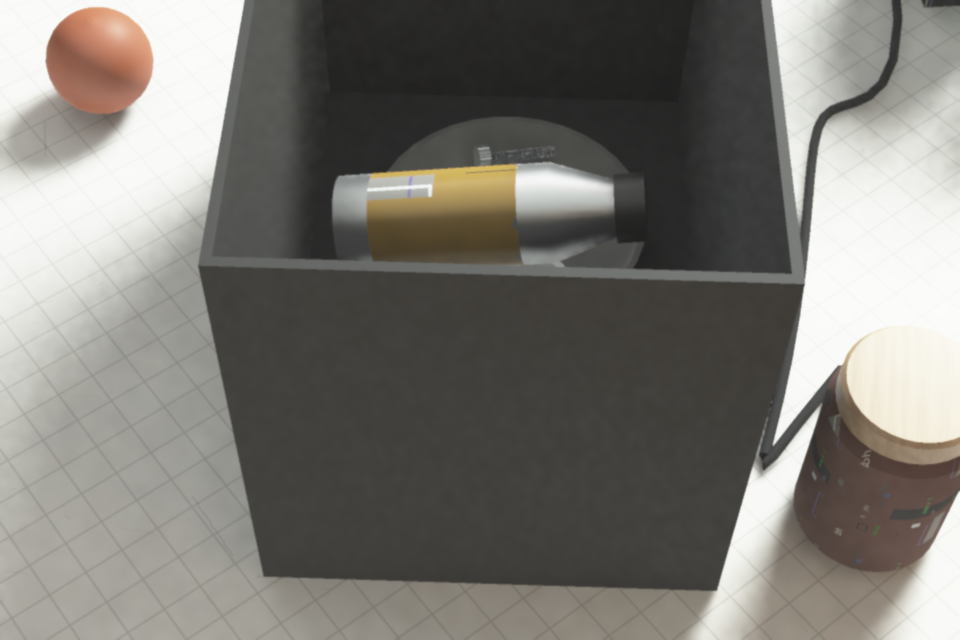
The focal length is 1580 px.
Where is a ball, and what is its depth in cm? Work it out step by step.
Position in the image: (99, 60)
Edge pixels: (60, 21), (137, 98)
Apparent size = √((137 - 60)² + (98 - 21)²) = 109 px
Real size ≈ 5.5 cm
Distance from the camera = focal length × real size / apparent size = 1580 × 5.5 / 109 = 79.7 cm
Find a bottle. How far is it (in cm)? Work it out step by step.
Position in the image: (485, 214)
Edge pixels: (333, 226), (646, 206)
Apparent size = √((646 - 333)² + (226 - 206)²) = 314 px
Real size ≈ 13.3 cm
Distance from the camera = focal length × real size / apparent size = 1580 × 13.3 / 314 = 66.9 cm
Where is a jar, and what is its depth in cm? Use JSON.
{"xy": [884, 451], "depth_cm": 62.8}
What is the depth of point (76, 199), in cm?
82.7
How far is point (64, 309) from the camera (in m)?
0.78
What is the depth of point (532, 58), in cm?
84.7
